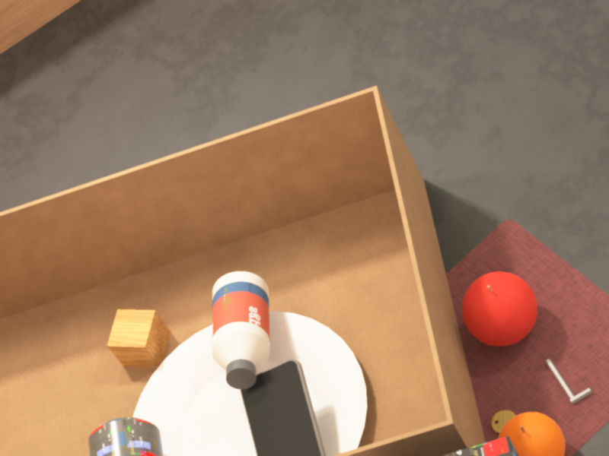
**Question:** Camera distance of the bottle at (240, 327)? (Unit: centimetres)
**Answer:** 219

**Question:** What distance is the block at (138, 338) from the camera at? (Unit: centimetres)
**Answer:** 228

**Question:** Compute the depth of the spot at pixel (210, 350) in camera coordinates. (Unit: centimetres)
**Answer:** 229

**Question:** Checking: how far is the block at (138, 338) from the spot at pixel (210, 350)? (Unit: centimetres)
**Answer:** 8

